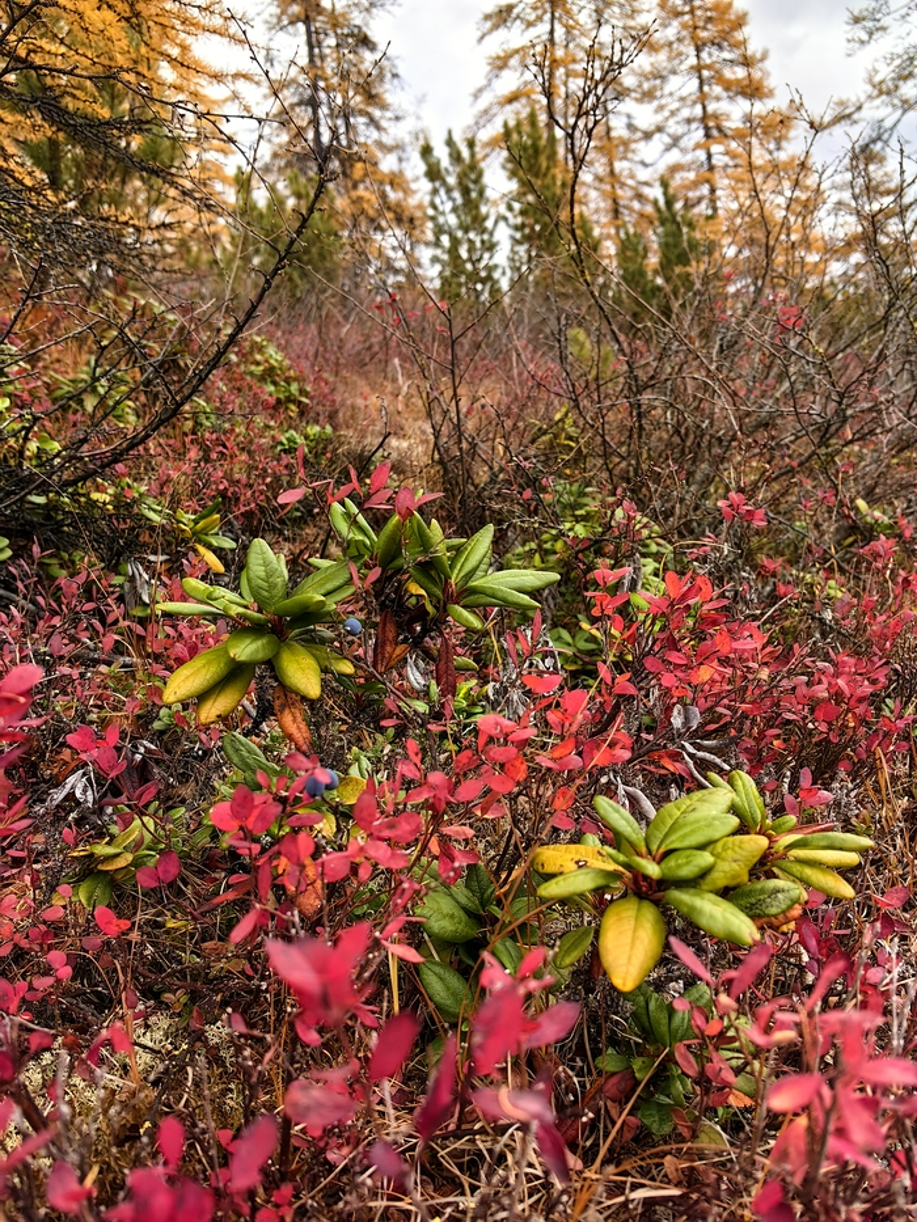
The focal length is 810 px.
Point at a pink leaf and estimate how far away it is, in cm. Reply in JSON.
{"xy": [439, 1094], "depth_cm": 22.0}
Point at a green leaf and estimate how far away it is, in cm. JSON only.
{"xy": [630, 941], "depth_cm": 32.1}
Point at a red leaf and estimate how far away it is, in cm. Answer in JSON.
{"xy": [252, 1154], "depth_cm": 22.6}
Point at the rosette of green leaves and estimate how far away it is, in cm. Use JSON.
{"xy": [694, 871], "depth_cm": 32.8}
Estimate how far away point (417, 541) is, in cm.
46.6
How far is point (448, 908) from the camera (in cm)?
43.2
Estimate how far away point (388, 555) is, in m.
0.461
